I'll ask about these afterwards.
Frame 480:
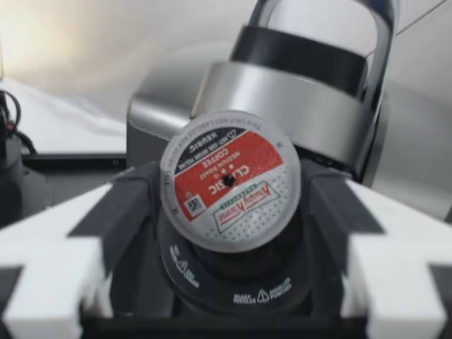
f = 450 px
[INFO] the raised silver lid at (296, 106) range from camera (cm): 21.8
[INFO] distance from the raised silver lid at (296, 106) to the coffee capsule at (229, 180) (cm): 10.7
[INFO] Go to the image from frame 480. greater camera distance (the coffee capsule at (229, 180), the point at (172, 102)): point at (172, 102)
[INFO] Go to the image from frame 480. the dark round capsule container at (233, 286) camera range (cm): 23.4
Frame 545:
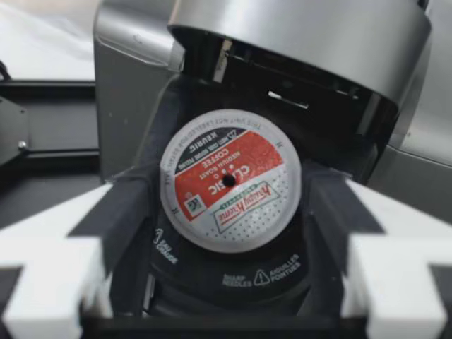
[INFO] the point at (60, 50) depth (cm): 78.2
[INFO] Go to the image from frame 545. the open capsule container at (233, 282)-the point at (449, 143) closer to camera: open capsule container at (233, 282)
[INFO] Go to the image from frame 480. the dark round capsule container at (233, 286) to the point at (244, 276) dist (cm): 0.8
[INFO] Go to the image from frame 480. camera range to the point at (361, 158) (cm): 24.1
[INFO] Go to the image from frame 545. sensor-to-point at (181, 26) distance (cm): 16.5
